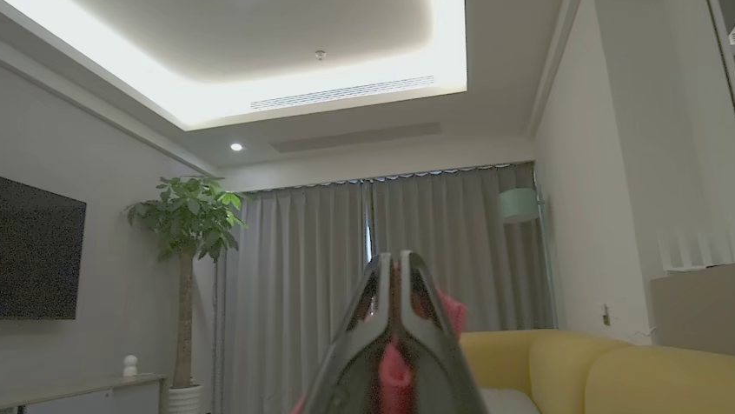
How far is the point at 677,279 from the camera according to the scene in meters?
1.280

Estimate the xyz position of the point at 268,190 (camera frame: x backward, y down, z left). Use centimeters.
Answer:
(-407.4, -14.4, 91.4)

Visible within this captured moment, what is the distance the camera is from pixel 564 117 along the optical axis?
2.482 metres

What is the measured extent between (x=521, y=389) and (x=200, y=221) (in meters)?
2.485

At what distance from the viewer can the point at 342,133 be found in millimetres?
3683

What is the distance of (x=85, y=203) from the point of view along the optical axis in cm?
269.5

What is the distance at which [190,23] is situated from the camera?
2.690 meters

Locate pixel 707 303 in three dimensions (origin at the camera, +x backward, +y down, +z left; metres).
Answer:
(-1.101, 0.264, -0.939)

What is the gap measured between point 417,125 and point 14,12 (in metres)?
2.579

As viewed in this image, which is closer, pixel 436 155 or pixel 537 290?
pixel 537 290

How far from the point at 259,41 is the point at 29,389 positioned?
7.809ft

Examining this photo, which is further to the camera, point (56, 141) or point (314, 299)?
point (314, 299)

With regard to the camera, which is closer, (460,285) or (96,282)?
(96,282)

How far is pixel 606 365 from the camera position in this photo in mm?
1141

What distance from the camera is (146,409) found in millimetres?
2560

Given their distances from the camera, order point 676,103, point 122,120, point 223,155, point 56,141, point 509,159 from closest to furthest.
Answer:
point 676,103, point 56,141, point 122,120, point 509,159, point 223,155

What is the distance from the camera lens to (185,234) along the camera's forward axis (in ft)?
10.662

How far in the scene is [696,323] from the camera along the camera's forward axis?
46.20 inches

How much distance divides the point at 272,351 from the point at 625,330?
285.2 cm

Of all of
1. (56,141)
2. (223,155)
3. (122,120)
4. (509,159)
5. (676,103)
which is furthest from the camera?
(223,155)

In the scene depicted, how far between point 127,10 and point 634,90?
8.854ft

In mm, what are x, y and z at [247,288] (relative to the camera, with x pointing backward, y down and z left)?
(-3897, 738, 1081)

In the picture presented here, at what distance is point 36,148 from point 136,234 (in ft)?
2.764
